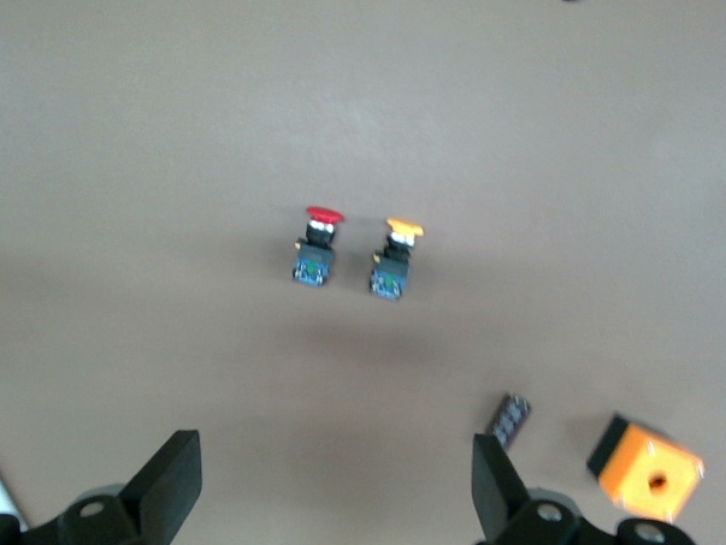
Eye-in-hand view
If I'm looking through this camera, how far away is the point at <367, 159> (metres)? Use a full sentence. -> The point at <367, 159> appears at a camera distance of 0.487 metres.
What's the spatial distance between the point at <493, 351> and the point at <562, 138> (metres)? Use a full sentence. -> Taking depth into account, the point at <493, 351> and the point at <562, 138> are 0.242 metres apart.
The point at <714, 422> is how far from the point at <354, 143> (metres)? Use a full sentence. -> The 3D distance between the point at <354, 143> and the point at <714, 422> comes to 0.535 metres.
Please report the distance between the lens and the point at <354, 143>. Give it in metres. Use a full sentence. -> In this image, the depth of the point at <354, 143> is roughly 0.484 metres.
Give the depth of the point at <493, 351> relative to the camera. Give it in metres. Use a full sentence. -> The point at <493, 351> sits 0.526 metres from the camera.
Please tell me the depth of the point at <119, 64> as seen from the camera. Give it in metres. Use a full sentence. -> The distance between the lens and the point at <119, 64> is 0.470 metres.
